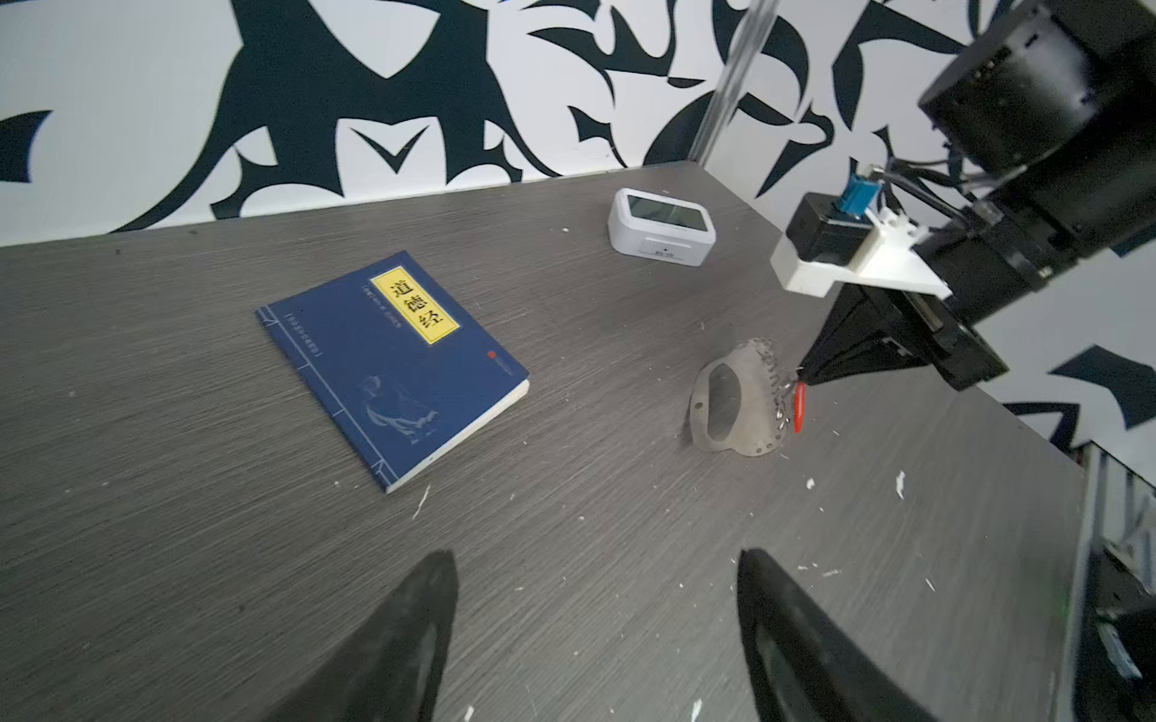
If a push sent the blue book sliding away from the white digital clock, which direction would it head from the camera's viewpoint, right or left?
left

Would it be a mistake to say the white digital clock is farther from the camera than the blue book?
no

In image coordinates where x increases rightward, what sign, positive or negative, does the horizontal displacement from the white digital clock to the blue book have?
negative

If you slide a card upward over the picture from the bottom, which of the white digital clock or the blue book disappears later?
the white digital clock

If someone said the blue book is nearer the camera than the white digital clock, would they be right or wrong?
right

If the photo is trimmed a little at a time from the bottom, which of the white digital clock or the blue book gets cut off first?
the blue book

